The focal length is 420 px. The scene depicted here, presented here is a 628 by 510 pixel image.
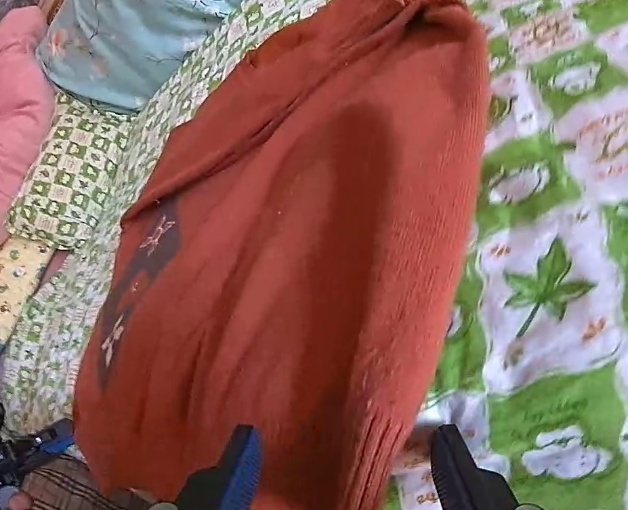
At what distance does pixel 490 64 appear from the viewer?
0.178 metres

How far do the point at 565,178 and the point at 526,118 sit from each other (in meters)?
0.040

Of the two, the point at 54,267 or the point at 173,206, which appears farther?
the point at 54,267

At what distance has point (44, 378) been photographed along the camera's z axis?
1.885ft

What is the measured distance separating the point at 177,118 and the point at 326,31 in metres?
0.363

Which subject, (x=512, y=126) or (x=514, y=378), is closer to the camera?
(x=514, y=378)

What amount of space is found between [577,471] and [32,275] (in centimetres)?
100.0

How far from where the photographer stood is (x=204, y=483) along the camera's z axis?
83 millimetres

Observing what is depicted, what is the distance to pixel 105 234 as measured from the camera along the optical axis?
69.4 cm

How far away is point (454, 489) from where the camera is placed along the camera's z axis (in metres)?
0.080

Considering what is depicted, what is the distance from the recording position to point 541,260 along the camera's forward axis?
3.95 inches

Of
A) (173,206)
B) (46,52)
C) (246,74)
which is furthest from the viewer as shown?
(46,52)

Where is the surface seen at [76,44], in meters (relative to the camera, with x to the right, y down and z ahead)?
(-0.527, -0.492, 0.735)

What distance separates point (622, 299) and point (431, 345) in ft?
0.180

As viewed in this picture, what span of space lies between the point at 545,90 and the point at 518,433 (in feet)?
0.425

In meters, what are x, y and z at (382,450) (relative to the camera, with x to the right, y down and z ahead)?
(0.018, 0.051, 0.100)

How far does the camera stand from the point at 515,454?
0.277ft

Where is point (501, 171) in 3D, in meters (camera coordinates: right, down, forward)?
(0.063, -0.031, 0.131)

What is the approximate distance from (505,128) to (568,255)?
6.8 centimetres

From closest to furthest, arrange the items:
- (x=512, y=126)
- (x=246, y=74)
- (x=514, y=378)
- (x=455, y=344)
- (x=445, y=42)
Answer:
(x=514, y=378) → (x=455, y=344) → (x=512, y=126) → (x=445, y=42) → (x=246, y=74)

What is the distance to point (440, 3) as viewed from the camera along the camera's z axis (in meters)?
0.240

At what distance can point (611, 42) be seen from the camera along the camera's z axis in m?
0.126
